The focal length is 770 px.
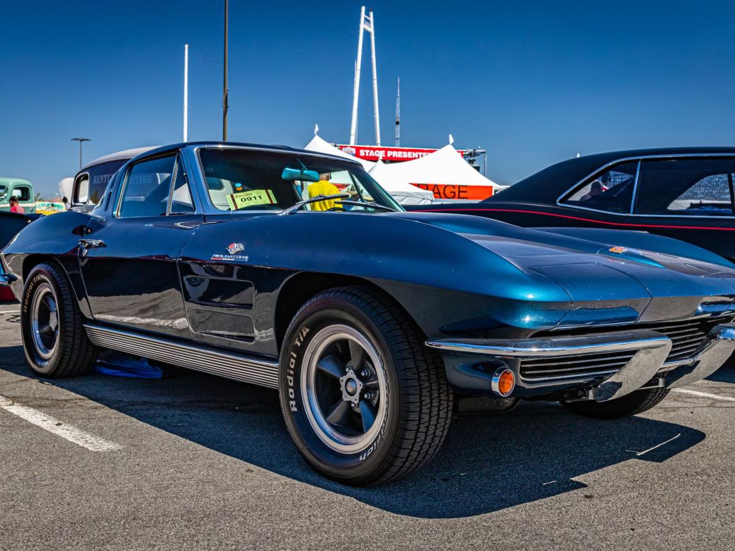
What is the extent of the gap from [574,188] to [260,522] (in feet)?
12.0

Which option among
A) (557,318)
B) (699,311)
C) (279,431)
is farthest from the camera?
(279,431)

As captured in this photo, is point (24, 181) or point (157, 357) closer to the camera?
point (157, 357)

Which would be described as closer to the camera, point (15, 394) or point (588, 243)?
point (588, 243)

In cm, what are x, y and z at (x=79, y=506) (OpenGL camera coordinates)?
(-88, -70, -235)

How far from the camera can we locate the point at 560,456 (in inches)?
116

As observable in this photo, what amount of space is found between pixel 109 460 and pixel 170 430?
459mm

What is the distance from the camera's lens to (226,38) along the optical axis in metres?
23.6

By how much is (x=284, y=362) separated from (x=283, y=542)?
778 mm

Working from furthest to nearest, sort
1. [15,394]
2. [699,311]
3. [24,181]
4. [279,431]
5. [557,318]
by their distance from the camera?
1. [24,181]
2. [15,394]
3. [279,431]
4. [699,311]
5. [557,318]

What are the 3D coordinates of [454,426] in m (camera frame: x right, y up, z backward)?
(0.38, -0.66, -3.35)

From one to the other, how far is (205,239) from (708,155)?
3316mm

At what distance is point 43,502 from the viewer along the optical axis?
2389 millimetres

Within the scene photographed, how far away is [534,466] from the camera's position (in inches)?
110

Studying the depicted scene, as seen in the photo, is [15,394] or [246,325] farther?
[15,394]

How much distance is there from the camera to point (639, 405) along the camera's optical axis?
3.32m

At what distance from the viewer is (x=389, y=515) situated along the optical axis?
2.29m

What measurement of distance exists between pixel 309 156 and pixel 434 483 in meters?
2.00

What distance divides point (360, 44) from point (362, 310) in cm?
3812

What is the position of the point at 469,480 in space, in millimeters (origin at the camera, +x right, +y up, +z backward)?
(349, -703, -2622)

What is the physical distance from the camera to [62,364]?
425cm

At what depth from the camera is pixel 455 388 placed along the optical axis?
2.28 m

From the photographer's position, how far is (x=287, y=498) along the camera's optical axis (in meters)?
2.42
